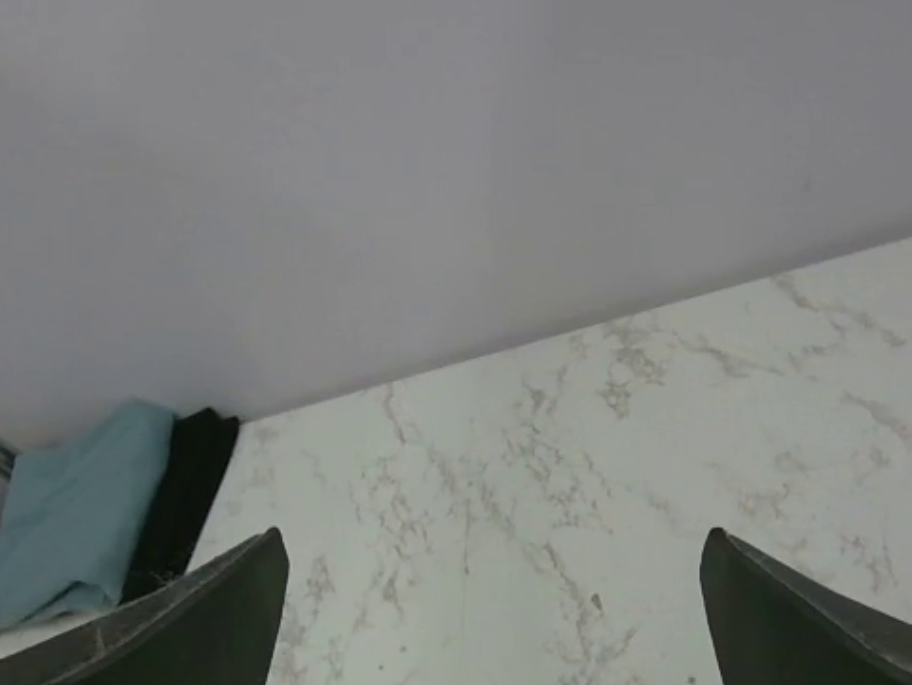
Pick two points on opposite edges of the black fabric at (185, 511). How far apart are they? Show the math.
Actual span ≈ 6.3 cm
Edges: (151, 500), (205, 518)
Span in the image = √((205 − 151)² + (518 − 500)²) = 57 px
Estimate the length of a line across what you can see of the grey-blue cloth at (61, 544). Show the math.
Actual span ≈ 24.5 cm
Edges: (32, 618), (115, 412)
Span in the image = √((115 − 32)² + (618 − 412)²) = 222 px
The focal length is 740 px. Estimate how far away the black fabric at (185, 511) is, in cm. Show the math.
Distance from the camera = focal length × actual span / span in the image = 740 × 6.3 / 57 = 81.8 cm
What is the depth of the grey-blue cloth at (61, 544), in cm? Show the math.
Distance from the camera = focal length × actual span / span in the image = 740 × 24.5 / 222 = 81.7 cm
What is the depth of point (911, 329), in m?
0.621
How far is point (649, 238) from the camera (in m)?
0.701
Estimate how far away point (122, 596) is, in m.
0.747
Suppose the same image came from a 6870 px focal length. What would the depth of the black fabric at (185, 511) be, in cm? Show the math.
Distance from the camera = focal length × actual span / span in the image = 6870 × 6.3 / 57 = 759.3 cm
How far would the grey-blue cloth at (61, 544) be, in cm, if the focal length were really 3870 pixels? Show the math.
Distance from the camera = focal length × actual span / span in the image = 3870 × 24.5 / 222 = 427.1 cm
